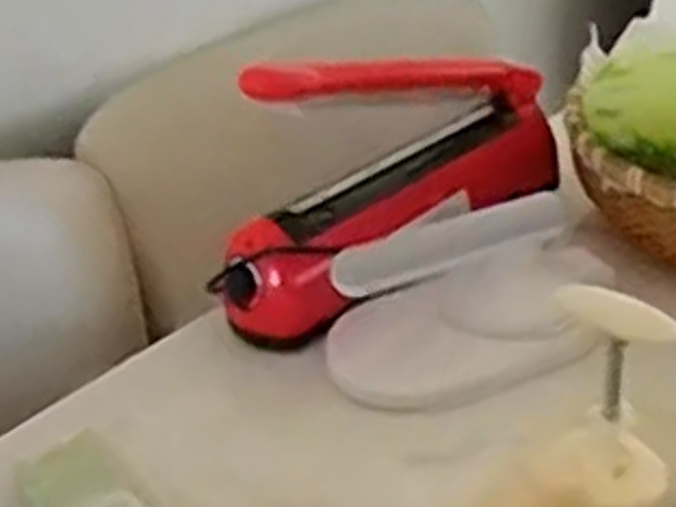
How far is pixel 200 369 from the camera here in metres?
0.805

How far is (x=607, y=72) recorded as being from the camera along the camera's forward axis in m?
0.831

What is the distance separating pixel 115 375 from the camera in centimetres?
80.9

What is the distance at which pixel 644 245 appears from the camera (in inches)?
33.38

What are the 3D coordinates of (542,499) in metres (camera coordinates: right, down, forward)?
(0.107, 0.127, 0.644)

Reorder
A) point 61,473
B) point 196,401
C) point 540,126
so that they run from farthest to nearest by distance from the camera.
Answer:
point 540,126 → point 196,401 → point 61,473

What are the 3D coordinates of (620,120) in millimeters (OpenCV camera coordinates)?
(191, -90, 817)

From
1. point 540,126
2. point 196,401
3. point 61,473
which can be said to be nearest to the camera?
point 61,473

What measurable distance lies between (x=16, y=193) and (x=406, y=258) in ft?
0.931

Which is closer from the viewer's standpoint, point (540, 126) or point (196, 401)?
point (196, 401)

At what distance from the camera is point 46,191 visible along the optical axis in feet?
2.833

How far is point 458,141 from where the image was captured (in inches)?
35.95

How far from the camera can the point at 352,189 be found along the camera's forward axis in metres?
0.845

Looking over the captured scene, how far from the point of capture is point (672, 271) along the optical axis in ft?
2.818

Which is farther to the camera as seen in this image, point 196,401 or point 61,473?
point 196,401

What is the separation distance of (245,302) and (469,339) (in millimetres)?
148

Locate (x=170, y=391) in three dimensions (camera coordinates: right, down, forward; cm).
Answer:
(-10.7, 8.7, 79.8)

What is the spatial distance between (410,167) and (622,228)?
0.519 feet

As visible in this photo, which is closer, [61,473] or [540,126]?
[61,473]

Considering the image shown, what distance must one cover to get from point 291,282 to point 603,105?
0.243m

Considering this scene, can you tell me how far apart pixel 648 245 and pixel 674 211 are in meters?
0.040

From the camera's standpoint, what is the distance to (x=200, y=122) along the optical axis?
3.460 ft

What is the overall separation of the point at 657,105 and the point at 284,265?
0.885 ft
